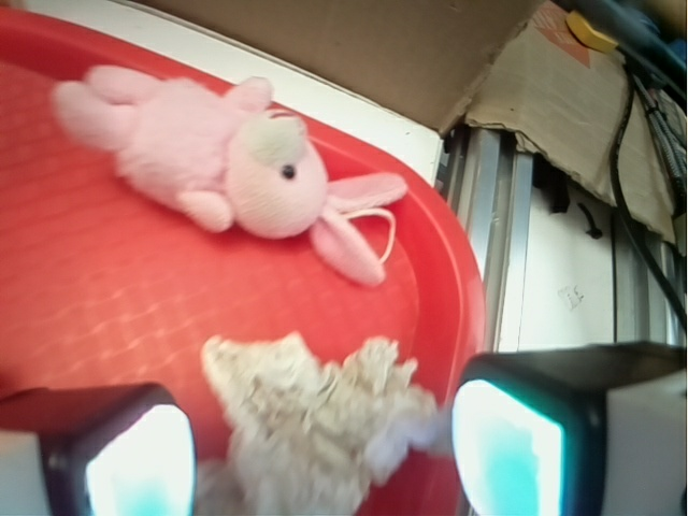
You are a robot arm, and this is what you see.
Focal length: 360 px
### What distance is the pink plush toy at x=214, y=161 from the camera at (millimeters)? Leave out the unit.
105

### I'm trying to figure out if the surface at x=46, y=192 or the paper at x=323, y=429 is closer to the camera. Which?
paper at x=323, y=429

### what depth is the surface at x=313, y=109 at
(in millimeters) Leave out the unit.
165

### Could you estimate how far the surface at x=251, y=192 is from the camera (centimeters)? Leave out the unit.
10.7

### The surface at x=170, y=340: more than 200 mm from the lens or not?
nope

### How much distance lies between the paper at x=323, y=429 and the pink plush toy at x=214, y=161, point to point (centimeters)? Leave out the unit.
8.2

